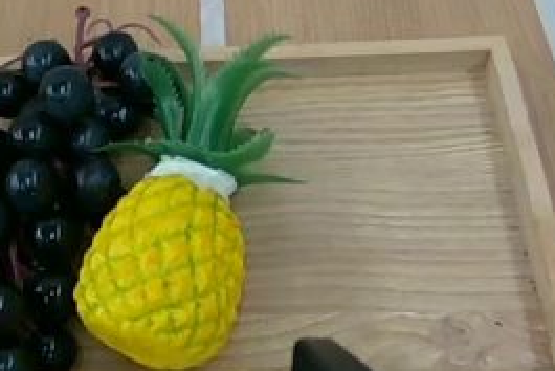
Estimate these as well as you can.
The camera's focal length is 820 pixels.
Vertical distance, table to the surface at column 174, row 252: 66 mm.
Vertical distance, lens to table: 312 mm.
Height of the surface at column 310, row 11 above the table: 0 mm.
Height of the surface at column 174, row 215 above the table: 66 mm.
